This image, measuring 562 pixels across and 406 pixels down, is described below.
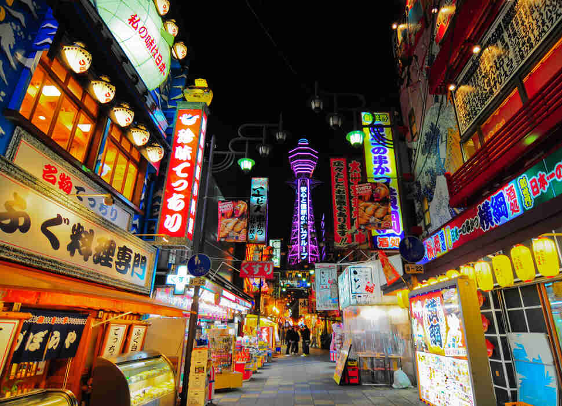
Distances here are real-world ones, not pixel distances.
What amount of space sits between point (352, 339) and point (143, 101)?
45.3 feet

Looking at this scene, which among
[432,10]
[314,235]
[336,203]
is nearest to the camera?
[432,10]

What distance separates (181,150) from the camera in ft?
33.2

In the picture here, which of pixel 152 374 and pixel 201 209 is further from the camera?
pixel 201 209

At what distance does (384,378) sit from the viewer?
517 inches

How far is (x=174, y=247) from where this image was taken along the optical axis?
984cm

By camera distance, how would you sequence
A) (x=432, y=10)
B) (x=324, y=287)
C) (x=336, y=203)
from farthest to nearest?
(x=324, y=287), (x=336, y=203), (x=432, y=10)

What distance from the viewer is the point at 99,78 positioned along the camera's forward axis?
7.80 meters

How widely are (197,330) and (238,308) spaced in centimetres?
1040

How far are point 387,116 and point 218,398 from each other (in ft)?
46.2

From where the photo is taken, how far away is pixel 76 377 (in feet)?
21.2

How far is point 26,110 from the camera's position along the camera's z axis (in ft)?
20.2

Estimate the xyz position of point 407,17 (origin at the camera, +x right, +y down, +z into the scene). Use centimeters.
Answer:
(596, -874, 1373)

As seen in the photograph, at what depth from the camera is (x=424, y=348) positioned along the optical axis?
6059mm

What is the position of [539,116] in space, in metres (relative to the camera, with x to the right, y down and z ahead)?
(5.00, -1.66, 5.63)

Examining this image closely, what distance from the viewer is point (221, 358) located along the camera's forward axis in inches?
501

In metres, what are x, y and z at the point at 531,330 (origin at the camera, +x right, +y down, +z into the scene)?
(6.40, 3.26, 7.46)

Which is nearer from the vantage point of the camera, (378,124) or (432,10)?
(432,10)

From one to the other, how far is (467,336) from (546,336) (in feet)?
13.8

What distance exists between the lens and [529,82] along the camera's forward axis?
6953 mm

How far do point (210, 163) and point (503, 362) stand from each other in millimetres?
11942

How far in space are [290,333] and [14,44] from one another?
32.3 meters

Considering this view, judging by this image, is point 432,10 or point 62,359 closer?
point 62,359
